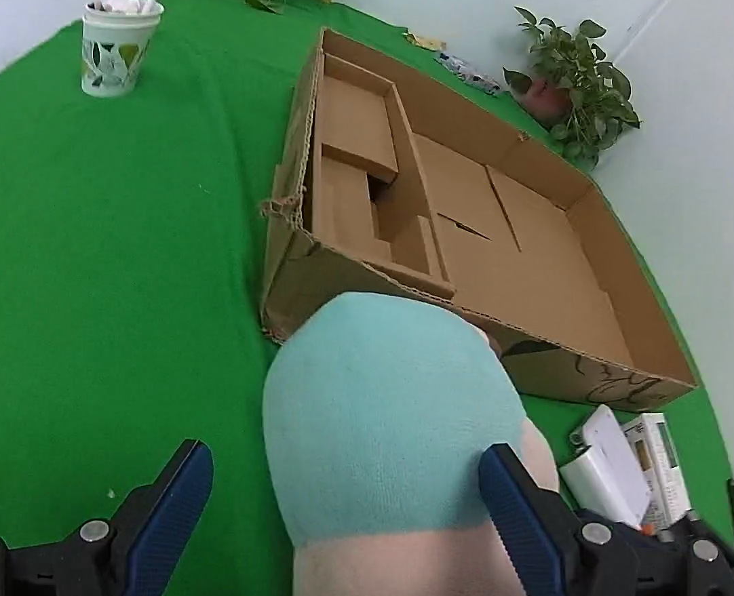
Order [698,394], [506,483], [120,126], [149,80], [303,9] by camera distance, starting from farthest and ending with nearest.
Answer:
[303,9], [698,394], [149,80], [120,126], [506,483]

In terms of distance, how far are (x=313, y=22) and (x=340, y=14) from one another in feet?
0.679

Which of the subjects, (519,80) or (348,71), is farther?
(519,80)

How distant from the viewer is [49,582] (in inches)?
1.90

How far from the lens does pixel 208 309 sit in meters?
0.209

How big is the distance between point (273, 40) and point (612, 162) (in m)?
0.973

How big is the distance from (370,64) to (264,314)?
13.37 inches

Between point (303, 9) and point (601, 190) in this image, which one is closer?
point (303, 9)

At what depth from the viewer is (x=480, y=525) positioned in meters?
0.108

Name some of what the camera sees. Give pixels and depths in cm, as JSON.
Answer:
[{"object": "cardboard box", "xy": [477, 215], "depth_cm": 42.6}, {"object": "smaller cardboard insert", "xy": [370, 181], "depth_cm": 30.2}, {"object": "patterned cup", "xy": [118, 46], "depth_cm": 24.4}, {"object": "plush toy", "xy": [390, 473], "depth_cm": 11.2}]

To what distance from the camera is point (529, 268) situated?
0.415 meters

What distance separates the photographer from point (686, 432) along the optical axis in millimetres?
449

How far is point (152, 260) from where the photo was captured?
0.688ft

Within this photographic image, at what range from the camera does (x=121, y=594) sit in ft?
0.167

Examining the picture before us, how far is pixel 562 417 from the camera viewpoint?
304 millimetres

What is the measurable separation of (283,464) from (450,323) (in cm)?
7.8

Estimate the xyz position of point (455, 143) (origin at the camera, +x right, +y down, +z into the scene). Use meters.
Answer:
(0.114, -0.198, 0.500)

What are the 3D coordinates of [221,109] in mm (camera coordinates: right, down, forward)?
(-128, -172, 332)
